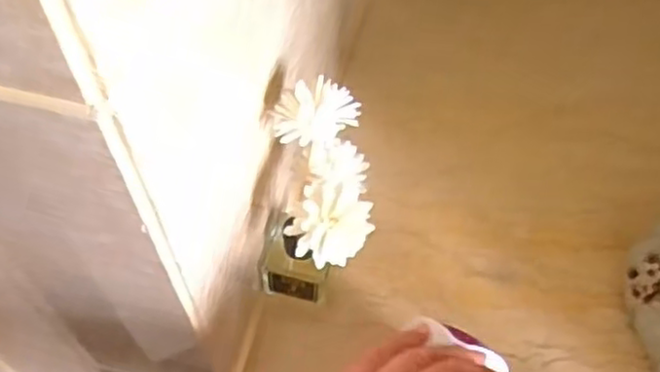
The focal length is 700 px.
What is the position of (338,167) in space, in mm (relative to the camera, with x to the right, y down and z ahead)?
(4, -10, 371)

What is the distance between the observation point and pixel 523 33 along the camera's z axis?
0.563 m

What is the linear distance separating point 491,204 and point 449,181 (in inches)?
1.31

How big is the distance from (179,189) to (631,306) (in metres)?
0.307

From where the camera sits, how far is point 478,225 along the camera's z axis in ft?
1.583

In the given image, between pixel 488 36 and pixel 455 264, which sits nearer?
pixel 455 264

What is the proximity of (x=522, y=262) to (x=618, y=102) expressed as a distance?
6.11 inches

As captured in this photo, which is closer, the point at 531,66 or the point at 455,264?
the point at 455,264

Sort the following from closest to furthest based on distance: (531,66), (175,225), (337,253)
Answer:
1. (175,225)
2. (337,253)
3. (531,66)

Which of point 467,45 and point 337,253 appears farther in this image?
point 467,45

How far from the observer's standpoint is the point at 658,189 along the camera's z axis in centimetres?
48.6

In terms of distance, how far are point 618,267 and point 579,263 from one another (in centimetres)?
2.4

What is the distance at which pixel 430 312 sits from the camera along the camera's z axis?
0.452 meters

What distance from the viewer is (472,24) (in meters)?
0.568

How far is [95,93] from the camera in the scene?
7.32 inches

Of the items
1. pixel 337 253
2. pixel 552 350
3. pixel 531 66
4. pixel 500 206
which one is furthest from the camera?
pixel 531 66

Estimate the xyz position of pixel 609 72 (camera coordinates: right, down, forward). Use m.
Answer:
(0.215, -0.087, 0.539)

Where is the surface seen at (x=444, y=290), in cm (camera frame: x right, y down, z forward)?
(7.5, 6.8, 46.0)

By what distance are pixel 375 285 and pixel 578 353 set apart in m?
0.134

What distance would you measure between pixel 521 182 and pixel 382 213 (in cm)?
10.3

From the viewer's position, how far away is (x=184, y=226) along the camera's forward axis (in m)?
0.274

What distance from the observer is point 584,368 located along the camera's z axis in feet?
1.420

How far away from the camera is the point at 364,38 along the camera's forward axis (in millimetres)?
553
